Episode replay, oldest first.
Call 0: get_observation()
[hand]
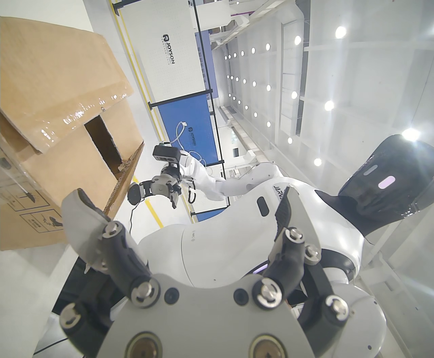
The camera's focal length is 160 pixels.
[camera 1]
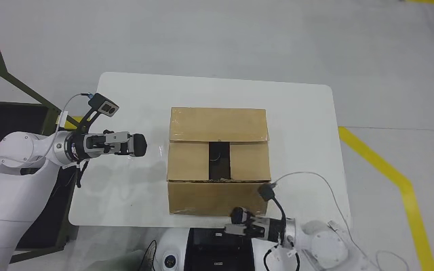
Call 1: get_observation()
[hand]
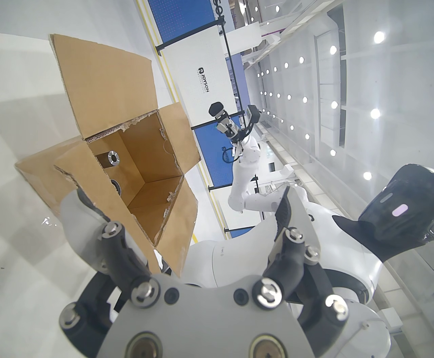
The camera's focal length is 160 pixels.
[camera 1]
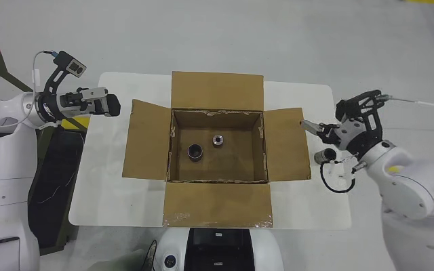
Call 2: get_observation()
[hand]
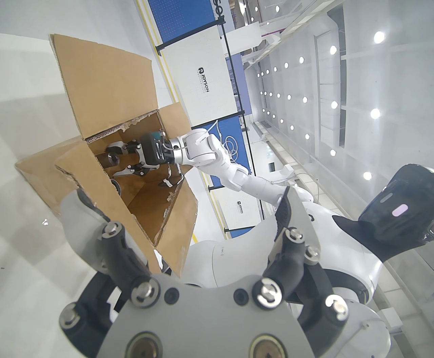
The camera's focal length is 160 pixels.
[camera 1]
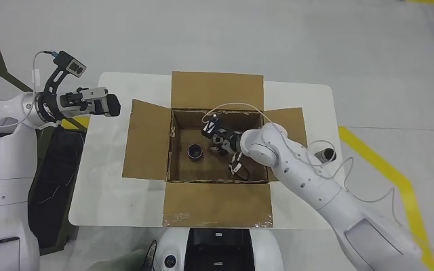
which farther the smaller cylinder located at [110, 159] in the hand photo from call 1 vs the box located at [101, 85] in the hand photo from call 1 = smaller cylinder
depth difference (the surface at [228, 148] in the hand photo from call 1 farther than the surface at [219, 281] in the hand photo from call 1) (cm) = 282
